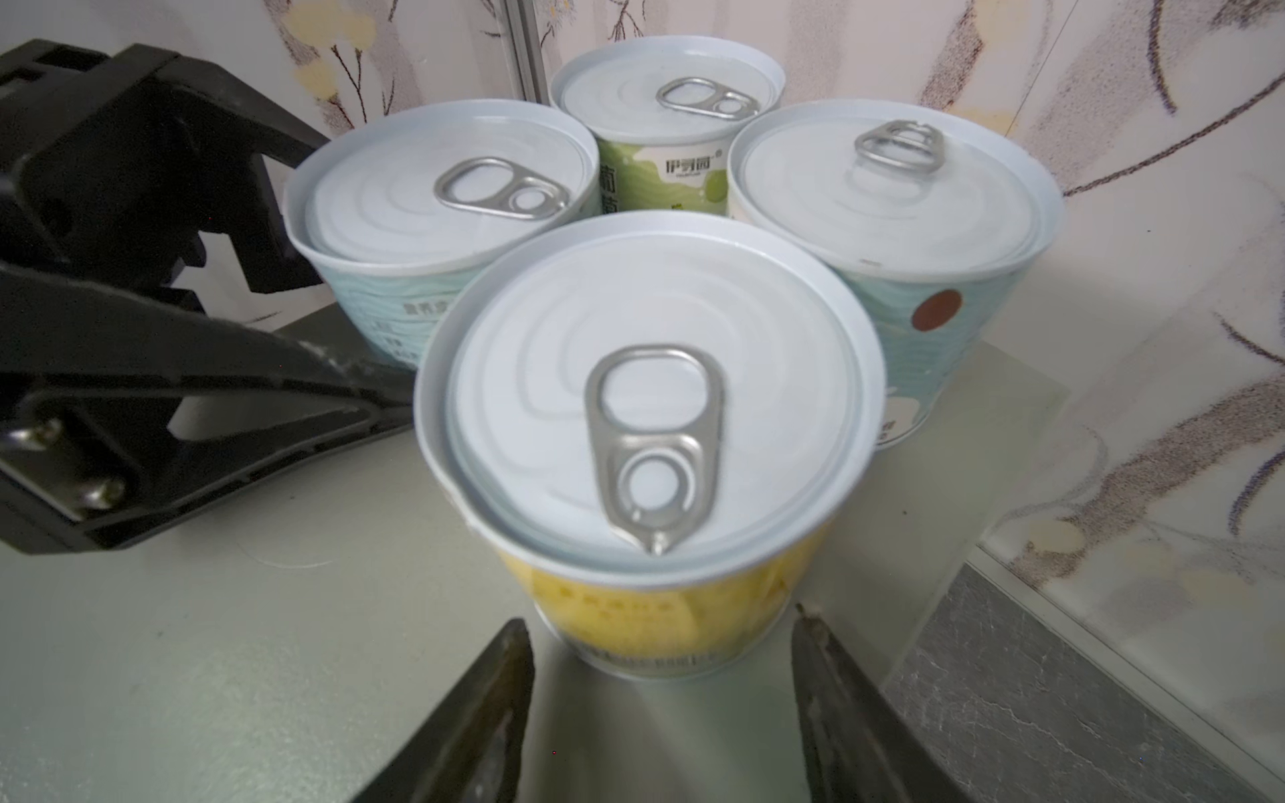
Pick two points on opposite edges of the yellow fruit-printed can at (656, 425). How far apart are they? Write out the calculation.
Actual size ≈ 7.2 cm
Endpoints: (500, 554), (837, 279)
Apparent size = √((837 - 500)² + (554 - 279)²) = 435 px
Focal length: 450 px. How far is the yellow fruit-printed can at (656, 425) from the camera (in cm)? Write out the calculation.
Distance = focal length · actual size / apparent size = 450 · 7.2 / 435 = 7.4 cm
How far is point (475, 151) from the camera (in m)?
0.124
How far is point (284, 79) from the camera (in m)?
0.506
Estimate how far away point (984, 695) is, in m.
0.396
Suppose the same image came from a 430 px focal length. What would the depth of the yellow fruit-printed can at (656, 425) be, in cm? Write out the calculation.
Distance = focal length · actual size / apparent size = 430 · 7.2 / 435 = 7.1 cm
